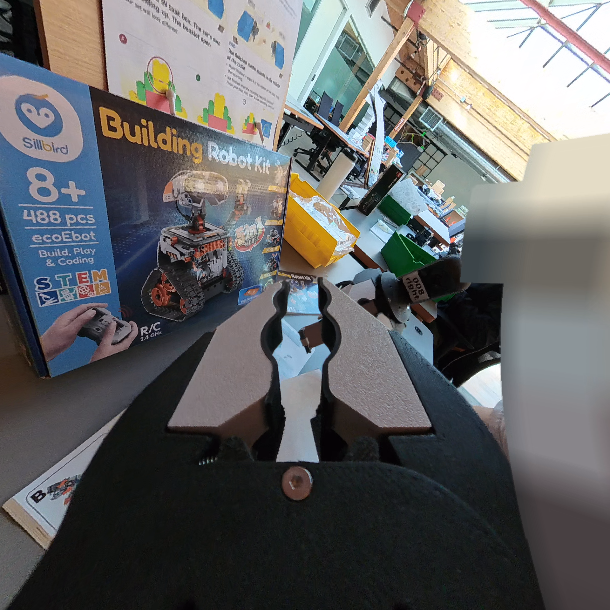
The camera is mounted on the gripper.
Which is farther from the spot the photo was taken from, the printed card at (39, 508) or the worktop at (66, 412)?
The worktop is the more distant one.
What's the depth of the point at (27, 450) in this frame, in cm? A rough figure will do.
I'd say 20 cm.
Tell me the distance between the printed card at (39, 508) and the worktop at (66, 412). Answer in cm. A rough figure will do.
Roughly 7 cm in a straight line.
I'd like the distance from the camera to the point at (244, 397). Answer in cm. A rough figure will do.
About 7 cm.
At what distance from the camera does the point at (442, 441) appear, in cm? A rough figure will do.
Estimated at 6 cm.
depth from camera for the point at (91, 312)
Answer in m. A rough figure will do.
Depth: 0.23 m.
